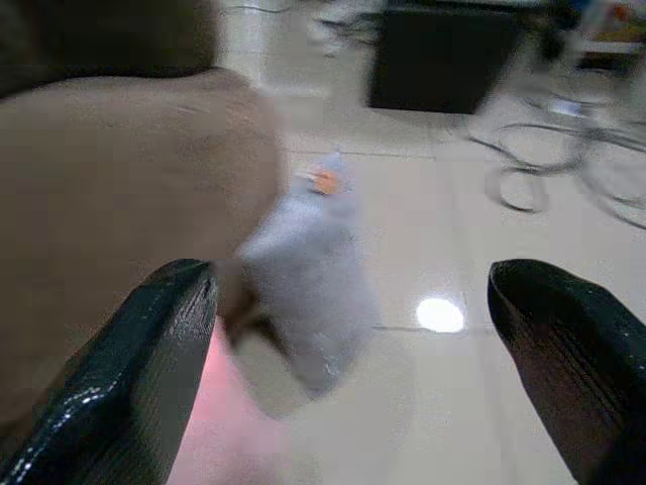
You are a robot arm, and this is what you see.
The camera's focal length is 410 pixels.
**Question:** Need the closer of the grey pillow at (304, 273) and pixel (101, 103) to the camera. Reply in plain English.
**Answer:** Of the grey pillow at (304, 273) and pixel (101, 103), the lower depth value goes to the grey pillow at (304, 273).

**Question:** Do you think pixel (403, 427) or pixel (203, 317) is closer to the camera? Reply in plain English.
**Answer:** Between pixel (203, 317) and pixel (403, 427), the nearer to the camera turns out to be pixel (203, 317).

**Question:** How far does the camera sit from pixel (203, 46)? Answer in millimeters. Roughly is fine. Reply in plain English.
**Answer:** Along the camera's viewing axis, pixel (203, 46) is 744mm out.

**Question:** How far back from the lens is pixel (498, 208)? Answer in millimeters. Roughly is fine. Reply in plain English.
**Answer:** Seen from the camera, pixel (498, 208) lies at a depth of 1064mm.

**Question:** Checking: how far is pixel (441, 287) from my camera right now? Answer in millimeters. Roughly is fine. Reply in plain English.
**Answer:** From the viewpoint of this photo, pixel (441, 287) is 918mm away.

